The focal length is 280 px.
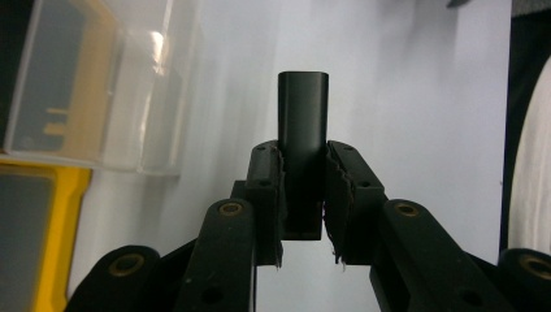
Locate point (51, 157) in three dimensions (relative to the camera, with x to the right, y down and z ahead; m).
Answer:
(-0.128, 0.001, 0.160)

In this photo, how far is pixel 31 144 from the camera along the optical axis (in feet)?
0.501

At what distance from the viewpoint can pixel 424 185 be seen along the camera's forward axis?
237mm

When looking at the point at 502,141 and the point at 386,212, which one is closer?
the point at 386,212

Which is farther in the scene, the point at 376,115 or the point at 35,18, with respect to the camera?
the point at 376,115

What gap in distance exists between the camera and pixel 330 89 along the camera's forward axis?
245 mm

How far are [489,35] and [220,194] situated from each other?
0.275m

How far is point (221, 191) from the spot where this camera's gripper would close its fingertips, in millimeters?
135

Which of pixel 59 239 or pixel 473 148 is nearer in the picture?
pixel 59 239

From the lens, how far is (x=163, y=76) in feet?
0.466

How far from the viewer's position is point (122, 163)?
0.777 ft

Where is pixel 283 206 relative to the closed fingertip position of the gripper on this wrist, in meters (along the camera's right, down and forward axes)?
(-0.007, 0.008, -0.025)

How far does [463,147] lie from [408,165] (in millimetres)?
51

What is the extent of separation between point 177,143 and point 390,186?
7.18 inches

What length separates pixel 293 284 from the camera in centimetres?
22.8

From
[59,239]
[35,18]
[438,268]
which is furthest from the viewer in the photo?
[59,239]

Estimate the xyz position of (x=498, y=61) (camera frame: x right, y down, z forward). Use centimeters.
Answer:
(19.7, -8.4, 24.7)

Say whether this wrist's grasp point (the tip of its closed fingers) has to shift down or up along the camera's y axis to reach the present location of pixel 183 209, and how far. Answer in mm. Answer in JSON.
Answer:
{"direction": "down", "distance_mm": 37}

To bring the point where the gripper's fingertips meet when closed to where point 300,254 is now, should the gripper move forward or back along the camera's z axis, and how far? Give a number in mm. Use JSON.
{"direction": "forward", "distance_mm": 117}

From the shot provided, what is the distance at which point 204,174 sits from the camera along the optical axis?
23.6cm

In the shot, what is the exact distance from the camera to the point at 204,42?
248 mm

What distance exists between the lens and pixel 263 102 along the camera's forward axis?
0.243 metres

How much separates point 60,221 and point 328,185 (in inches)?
8.53

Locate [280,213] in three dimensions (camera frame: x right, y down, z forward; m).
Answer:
(0.001, 0.017, 0.082)

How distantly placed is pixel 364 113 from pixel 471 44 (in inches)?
4.56

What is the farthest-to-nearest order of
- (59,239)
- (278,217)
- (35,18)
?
(59,239)
(35,18)
(278,217)

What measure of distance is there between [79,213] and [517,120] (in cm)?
39.8
